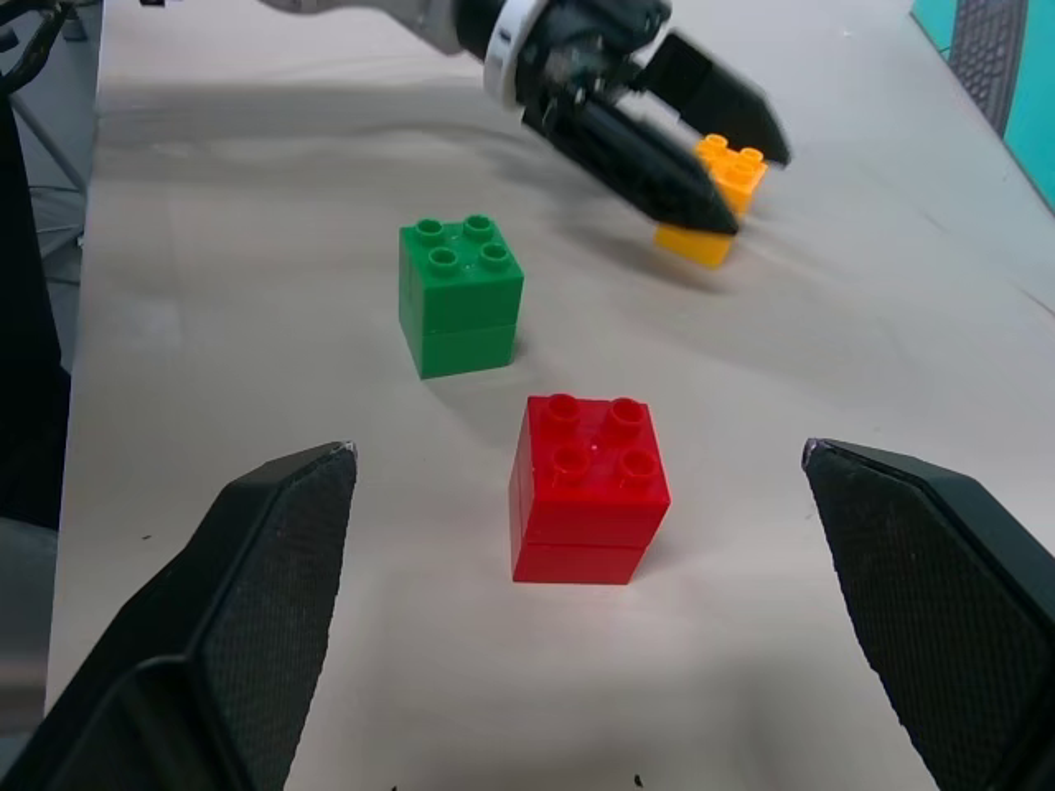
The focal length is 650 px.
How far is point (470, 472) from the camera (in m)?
0.177
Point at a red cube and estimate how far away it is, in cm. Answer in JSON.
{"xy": [587, 486], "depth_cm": 13.9}
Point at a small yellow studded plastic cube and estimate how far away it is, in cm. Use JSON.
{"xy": [737, 172], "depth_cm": 25.2}
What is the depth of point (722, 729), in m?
0.136
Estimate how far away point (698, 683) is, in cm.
14.2
